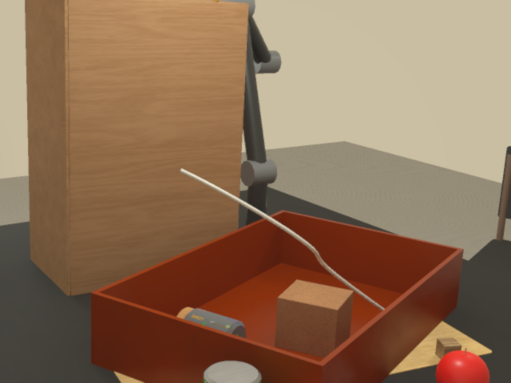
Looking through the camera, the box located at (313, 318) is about 1.31 m away.
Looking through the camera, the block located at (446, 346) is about 1.32 m away.
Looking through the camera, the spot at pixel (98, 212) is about 1.51 m away.
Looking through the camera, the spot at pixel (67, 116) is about 1.44 m away.
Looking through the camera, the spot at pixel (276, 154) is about 6.89 m away.
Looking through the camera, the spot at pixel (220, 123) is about 1.61 m away.
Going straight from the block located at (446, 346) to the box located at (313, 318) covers 0.23 m.
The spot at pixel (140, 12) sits 1.46 m from the camera.
